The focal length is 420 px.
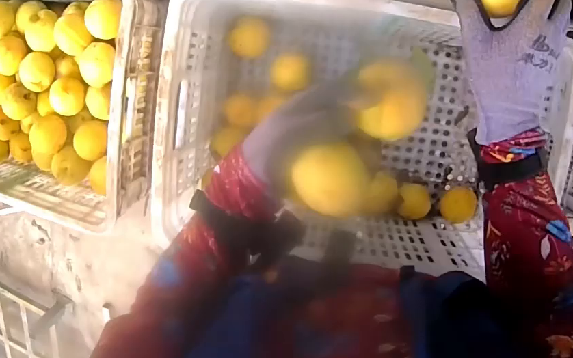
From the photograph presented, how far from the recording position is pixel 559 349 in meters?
0.261

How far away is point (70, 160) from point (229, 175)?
427mm

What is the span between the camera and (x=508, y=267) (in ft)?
1.079

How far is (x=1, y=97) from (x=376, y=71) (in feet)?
2.113

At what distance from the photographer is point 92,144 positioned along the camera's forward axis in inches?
25.86

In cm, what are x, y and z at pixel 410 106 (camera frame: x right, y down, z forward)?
(10.0, -5.8, 32.5)

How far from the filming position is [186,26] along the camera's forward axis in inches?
20.02

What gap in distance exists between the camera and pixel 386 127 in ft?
1.091

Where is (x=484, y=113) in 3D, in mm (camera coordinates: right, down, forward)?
(167, -52, 323)

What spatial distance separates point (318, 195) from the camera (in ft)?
1.145

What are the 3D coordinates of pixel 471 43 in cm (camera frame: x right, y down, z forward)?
(15.5, -11.2, 31.6)

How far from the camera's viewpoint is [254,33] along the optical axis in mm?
703

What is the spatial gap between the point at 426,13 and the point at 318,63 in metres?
0.310

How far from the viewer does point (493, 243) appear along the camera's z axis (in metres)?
0.349

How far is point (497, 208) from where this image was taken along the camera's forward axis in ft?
1.102
